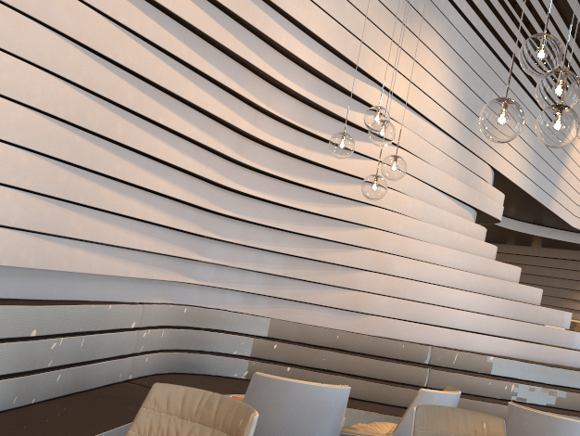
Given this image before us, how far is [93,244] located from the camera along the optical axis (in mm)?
4582

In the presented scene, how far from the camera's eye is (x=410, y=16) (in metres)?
6.80

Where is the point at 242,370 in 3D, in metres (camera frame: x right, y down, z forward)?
(-0.39, 1.23, 6.53)

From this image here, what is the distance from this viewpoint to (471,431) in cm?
414

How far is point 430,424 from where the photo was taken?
13.3ft

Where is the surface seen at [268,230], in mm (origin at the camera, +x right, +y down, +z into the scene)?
(-169, 103, 6462)

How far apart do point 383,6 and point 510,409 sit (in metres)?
3.18

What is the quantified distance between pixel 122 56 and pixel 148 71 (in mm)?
241

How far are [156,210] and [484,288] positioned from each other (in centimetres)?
372

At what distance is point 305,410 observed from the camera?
416cm

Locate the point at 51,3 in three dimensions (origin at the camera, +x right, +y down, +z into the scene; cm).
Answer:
(-104, -93, 376)

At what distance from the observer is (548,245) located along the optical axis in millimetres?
15040

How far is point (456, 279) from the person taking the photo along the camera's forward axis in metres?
7.41

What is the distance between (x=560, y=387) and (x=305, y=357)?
2.46m

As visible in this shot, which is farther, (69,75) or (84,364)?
(84,364)

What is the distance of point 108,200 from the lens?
4546 mm

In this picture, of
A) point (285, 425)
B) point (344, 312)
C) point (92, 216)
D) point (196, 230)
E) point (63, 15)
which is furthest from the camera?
point (344, 312)

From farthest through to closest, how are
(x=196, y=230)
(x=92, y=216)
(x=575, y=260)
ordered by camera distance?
(x=575, y=260) > (x=196, y=230) > (x=92, y=216)

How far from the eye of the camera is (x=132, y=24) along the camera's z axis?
168 inches

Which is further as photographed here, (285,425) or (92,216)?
(92,216)

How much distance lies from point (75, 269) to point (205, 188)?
140 cm

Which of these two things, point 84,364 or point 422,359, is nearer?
point 84,364

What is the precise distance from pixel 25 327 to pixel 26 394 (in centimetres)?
37
